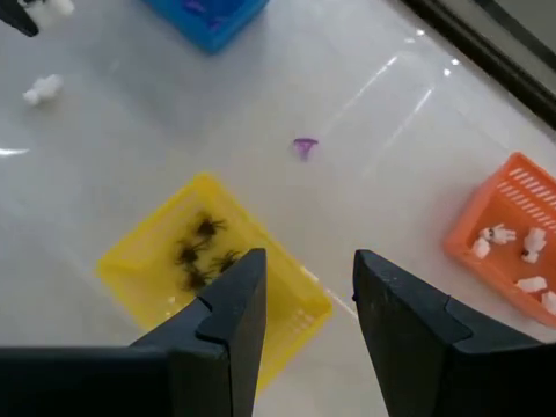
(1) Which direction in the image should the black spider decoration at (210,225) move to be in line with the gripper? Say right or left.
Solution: right
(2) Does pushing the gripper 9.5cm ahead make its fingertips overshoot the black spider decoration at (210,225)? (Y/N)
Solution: N
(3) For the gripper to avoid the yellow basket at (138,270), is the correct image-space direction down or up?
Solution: up
